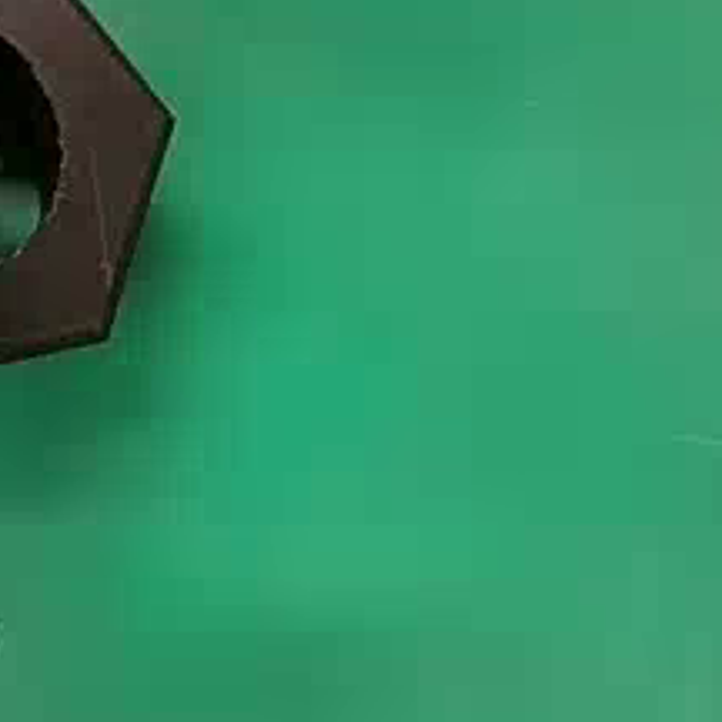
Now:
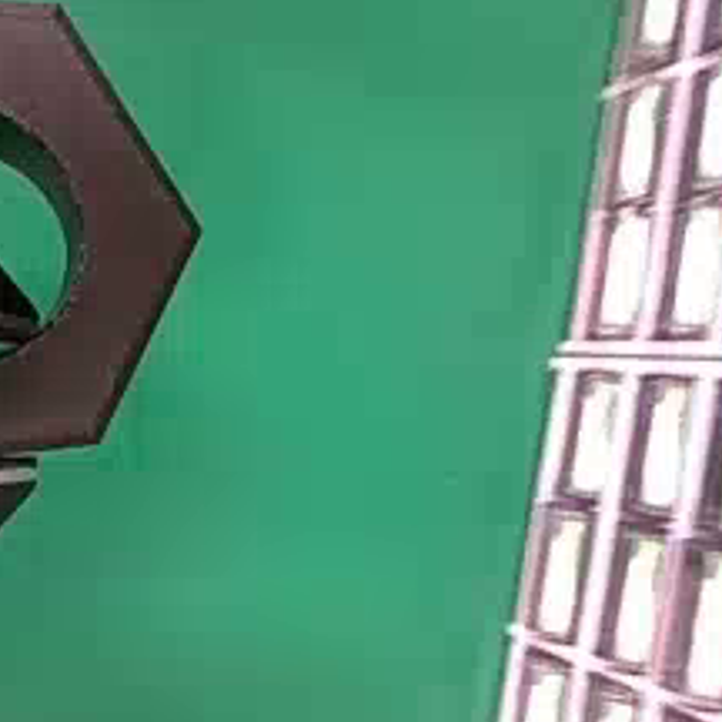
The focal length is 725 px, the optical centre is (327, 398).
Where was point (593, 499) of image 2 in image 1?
out of view
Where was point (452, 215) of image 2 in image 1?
[709, 106]
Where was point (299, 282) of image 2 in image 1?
[529, 201]
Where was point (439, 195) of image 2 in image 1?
[692, 81]
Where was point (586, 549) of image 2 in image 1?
out of view
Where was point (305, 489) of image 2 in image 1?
[548, 458]
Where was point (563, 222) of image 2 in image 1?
out of view
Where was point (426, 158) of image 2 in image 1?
[674, 36]
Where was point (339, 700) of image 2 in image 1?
[597, 715]
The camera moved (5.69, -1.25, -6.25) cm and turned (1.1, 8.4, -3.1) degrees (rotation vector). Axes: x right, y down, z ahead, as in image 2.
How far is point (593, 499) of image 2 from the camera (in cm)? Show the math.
In image 1: out of view, so can't triangulate
Depth by eye ≈ 39.3 cm
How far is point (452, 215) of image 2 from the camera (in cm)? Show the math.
In image 1: (709, 106)
Lens distortion: small
With the camera's turn undone = (709, 106) rotated by (-1.1, -8.4, 3.1) degrees = (593, 157)
Parallax in x = 593 − 452 = 141 px
Pixels from centre = 593 − 327 = 266 px
Depth = (focal length × move right − pixels from centre × move ahead) ÷ parallax = (725 × 5.69 − 266 × (-6.25)) ÷ 141 = (4125.25 − (-1662.5)) ÷ 141 = 5787.75 ÷ 141 = 41.0 cm
